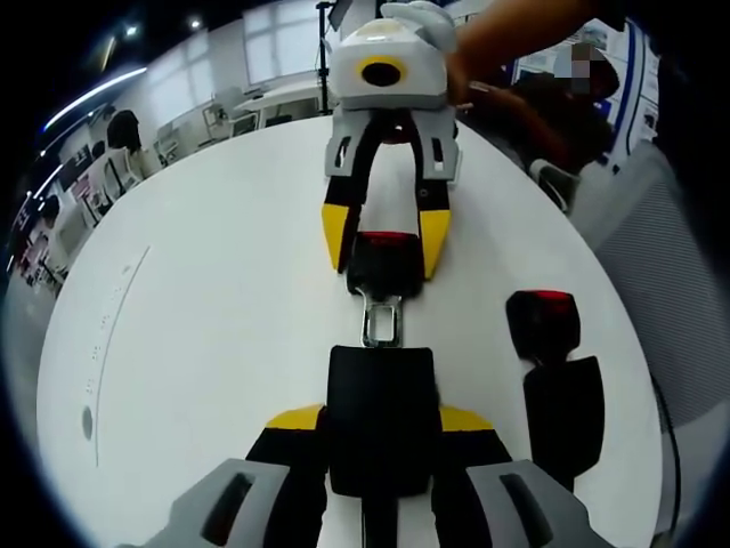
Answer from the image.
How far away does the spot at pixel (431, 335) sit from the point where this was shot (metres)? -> 0.15 metres
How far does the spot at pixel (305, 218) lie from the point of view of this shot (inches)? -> 9 inches
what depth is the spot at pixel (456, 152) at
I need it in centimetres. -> 14 centimetres
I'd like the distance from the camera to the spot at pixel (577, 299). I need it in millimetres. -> 162 millimetres
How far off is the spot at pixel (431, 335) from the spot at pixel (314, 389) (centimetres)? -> 8 centimetres
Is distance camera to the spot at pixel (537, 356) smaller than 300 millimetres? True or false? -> True
